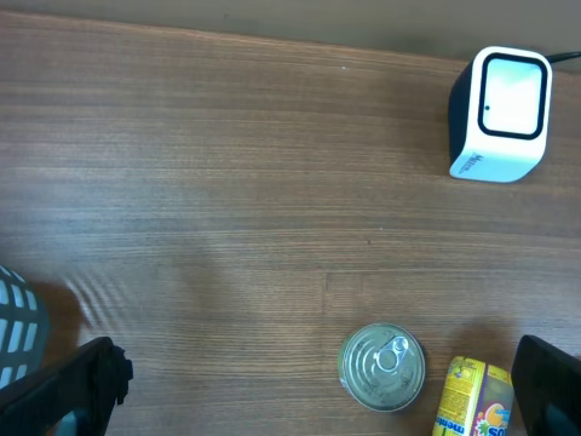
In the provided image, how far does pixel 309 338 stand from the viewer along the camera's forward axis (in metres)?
0.378

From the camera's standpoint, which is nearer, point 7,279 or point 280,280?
point 7,279

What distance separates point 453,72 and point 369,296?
0.306 metres

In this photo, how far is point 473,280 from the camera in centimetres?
40.5

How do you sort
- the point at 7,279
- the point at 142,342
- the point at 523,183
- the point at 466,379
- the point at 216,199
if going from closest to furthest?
the point at 7,279
the point at 466,379
the point at 142,342
the point at 216,199
the point at 523,183

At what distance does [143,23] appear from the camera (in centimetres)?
47.4

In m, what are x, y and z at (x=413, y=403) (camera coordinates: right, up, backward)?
(0.117, -0.178, -0.366)

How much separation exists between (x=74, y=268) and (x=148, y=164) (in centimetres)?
12.4

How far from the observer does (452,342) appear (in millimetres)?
385

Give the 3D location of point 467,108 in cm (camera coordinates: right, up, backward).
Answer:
(18.2, 11.3, -39.1)

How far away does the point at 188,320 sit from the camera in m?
0.377

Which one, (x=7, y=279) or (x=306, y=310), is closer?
(x=7, y=279)

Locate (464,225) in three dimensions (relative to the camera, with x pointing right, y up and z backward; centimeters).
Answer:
(19.3, -0.9, -42.3)

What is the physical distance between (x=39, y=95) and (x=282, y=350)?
1.223 ft

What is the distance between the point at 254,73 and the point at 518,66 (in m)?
0.286

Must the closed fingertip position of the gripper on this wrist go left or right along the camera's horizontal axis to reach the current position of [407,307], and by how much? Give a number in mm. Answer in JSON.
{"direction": "right", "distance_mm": 114}

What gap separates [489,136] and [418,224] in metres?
0.116

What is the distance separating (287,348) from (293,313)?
0.033 m

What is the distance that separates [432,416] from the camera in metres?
0.363

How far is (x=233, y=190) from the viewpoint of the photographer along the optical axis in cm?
41.8

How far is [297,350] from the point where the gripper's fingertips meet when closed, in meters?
0.294

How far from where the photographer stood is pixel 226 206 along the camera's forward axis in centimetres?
41.3

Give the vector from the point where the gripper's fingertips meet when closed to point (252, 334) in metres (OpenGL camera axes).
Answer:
(-0.041, -0.077, -0.281)

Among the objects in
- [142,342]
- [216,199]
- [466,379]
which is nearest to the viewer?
[466,379]

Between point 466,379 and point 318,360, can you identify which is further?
point 318,360

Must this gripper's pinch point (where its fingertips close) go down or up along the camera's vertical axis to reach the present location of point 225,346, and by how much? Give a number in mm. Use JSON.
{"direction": "down", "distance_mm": 87}

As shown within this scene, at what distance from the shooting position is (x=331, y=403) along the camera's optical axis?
1.187 ft
